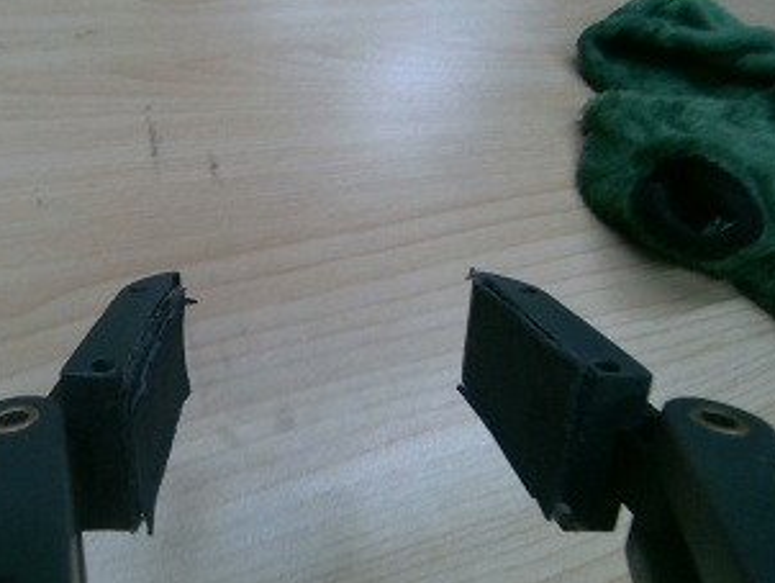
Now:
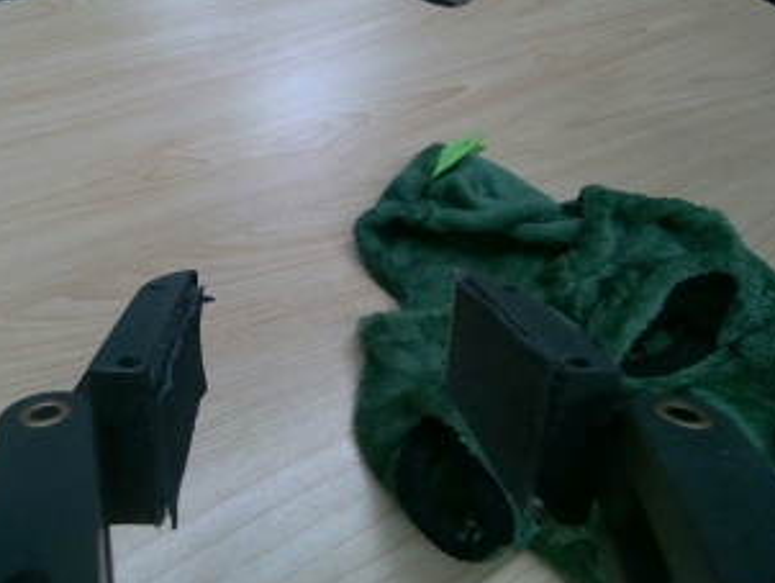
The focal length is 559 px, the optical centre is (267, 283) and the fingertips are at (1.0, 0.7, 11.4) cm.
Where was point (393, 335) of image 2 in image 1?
[625, 109]
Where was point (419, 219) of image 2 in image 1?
[650, 32]
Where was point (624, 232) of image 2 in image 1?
out of view
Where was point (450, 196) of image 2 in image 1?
[683, 15]
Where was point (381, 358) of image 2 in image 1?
[610, 128]
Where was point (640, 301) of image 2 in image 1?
out of view
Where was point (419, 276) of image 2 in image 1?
[639, 85]
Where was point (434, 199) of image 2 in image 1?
[667, 16]
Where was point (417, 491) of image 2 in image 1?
[656, 205]
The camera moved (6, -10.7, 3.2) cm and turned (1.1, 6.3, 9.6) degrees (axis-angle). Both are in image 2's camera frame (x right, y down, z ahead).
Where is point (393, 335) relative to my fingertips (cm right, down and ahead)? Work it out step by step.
In image 1: (625, 109)
Lens distortion: small
Without the rotation = (625, 109) rotated by (-1.1, -6.3, -9.6) degrees = (512, 82)
Disparity in y = 82 - 335 = -253 px
Pixels from centre = 82 - 283 = -201 px
Depth = (focal length · move down - pixels from centre · move ahead) / disparity = (559 · (-10.7) - (-201) · 3.2) / (-253) = (-5981.3 - (-643.2)) / (-253) = -5338.1 / (-253) = 21.1 cm
Right of the camera = (x - centre x) · depth / focal length = (393 - 267) · 21.1 / 559 = 4.8 cm
Down from the camera = (y - centre y) · depth / focal length = (335 - 283) · 21.1 / 559 = 2.0 cm
From the fingertips = (right, down, depth) - fingertips = (4.8, 2.0, 21.1) - (1.0, 0.7, 11.4) = (3.8, 1.3, 9.7) cm
Between the fingers? no
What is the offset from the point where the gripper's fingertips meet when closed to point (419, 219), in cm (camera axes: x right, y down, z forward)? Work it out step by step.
In image 1: (650, 32)
Lens distortion: small
Without the rotation = (650, 32) rotated by (-1.1, -6.3, -9.6) degrees = (521, 8)
Disparity in y = 8 - 219 = -211 px
Pixels from centre = 8 - 283 = -275 px
Depth = (focal length · move down - pixels from centre · move ahead) / disparity = (559 · (-10.7) - (-275) · 3.2) / (-211) = (-5981.3 - (-880)) / (-211) = -5101.3 / (-211) = 24.2 cm
Right of the camera = (x - centre x) · depth / focal length = (419 - 267) · 24.2 / 559 = 6.6 cm
Down from the camera = (y - centre y) · depth / focal length = (219 - 283) · 24.2 / 559 = -2.8 cm
From the fingertips = (right, down, depth) - fingertips = (6.6, -2.8, 24.2) - (1.0, 0.7, 11.4) = (5.6, -3.5, 12.8) cm
Between the fingers? no
